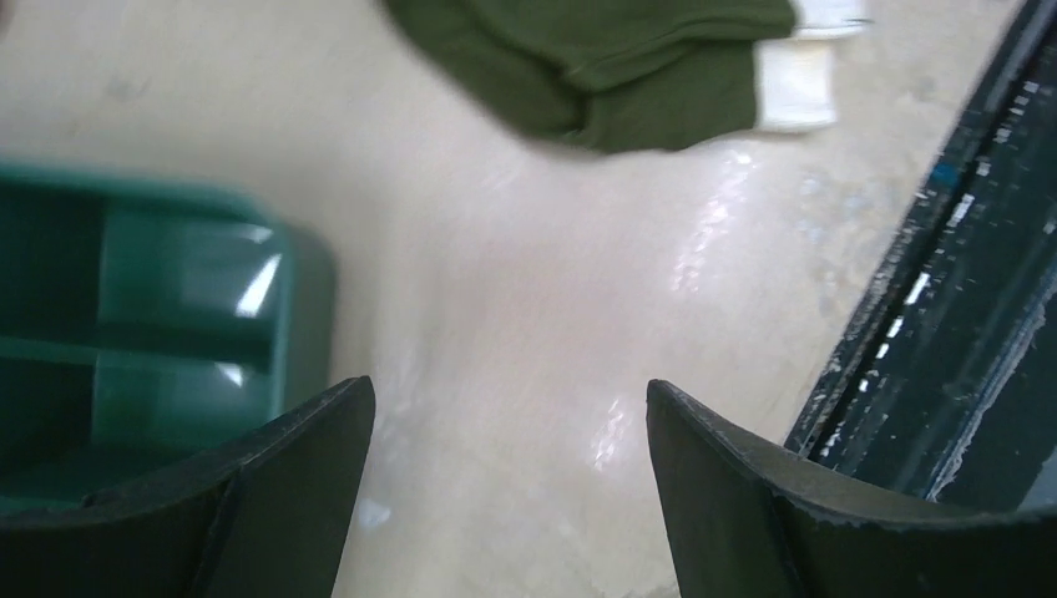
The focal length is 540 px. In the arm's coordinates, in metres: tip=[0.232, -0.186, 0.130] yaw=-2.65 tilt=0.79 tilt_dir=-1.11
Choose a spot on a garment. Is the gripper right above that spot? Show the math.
Garment: at (611, 75)
Going straight down, the gripper lands at: (511, 337)
Gap right in the picture ≈ 0.044 m
Gap up in the picture ≈ 0.123 m
Picture right, in the arm's axes = (cos(yaw), sin(yaw)) = (cos(-2.65), sin(-2.65)) = (-0.882, -0.472)
Picture up, in the arm's axes = (-sin(yaw), cos(yaw)) = (0.472, -0.882)
Move = gap right · picture right + gap up · picture up = 0.044 · (-0.882, -0.472) + 0.123 · (0.472, -0.882) = (0.019, -0.129) m
New position = tip + move = (0.232, -0.186) + (0.019, -0.129) = (0.251, -0.315) m
Distance to move = √(0.019² + (-0.129)²) = 0.130 m
Lined up (within 0.02 m)? 0.130 ≥ 0.02, so no
